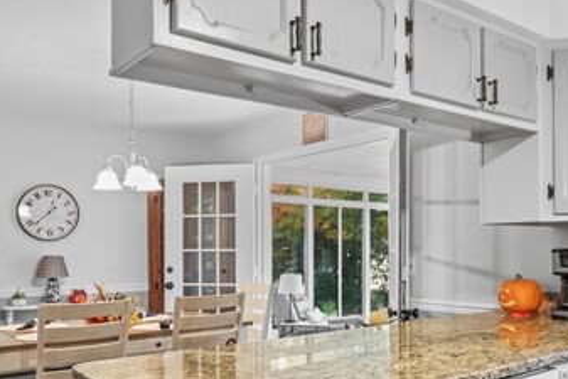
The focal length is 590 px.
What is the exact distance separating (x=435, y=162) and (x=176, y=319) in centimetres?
177

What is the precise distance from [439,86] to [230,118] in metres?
3.99

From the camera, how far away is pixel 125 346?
3.29 metres

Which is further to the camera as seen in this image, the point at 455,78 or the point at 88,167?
the point at 88,167

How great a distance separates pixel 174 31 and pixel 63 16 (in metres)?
2.19

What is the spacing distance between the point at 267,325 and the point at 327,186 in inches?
133

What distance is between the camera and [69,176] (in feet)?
20.5

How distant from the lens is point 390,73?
2104mm

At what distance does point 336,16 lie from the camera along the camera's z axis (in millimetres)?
1982

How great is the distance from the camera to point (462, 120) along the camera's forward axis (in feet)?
8.19

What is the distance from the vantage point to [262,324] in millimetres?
4224

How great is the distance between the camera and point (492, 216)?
2.85 meters

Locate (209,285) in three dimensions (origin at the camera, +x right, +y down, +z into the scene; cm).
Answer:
(-75, 100, 611)

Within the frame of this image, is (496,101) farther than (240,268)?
No

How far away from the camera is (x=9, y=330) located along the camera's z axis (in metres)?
3.67

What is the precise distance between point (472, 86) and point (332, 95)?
2.12 feet

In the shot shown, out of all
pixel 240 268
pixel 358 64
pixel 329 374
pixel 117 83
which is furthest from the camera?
pixel 240 268

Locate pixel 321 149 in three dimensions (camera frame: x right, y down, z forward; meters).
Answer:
(0.33, -0.34, 5.08)

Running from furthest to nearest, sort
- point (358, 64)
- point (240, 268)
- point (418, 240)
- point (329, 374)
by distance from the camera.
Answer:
point (240, 268)
point (418, 240)
point (358, 64)
point (329, 374)

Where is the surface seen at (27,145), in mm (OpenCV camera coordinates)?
(-2445, -405, 6035)

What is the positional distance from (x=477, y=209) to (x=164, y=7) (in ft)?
7.18

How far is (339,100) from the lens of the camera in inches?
89.1

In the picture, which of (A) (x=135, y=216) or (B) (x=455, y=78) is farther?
(A) (x=135, y=216)
